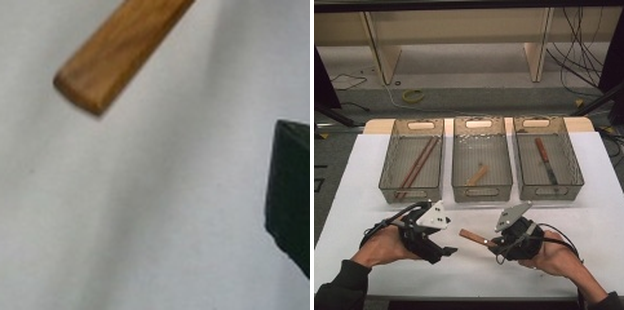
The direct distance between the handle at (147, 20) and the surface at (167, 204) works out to 2.9 inches.
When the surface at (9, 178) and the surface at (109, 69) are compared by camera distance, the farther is the surface at (9, 178).
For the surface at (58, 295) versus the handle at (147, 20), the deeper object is the surface at (58, 295).
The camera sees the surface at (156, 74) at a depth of 7.6 inches.
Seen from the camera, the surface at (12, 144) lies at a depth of 7.2 inches.
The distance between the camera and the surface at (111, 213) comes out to 7.0 inches.
